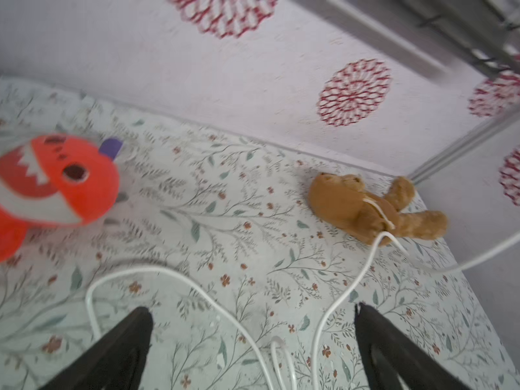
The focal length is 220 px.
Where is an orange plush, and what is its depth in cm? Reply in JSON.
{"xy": [39, 179], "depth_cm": 22.2}
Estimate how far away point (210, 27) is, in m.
0.367
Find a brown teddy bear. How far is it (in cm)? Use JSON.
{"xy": [351, 202], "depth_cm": 43.9}
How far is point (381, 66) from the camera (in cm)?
46.8
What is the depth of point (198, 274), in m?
0.327
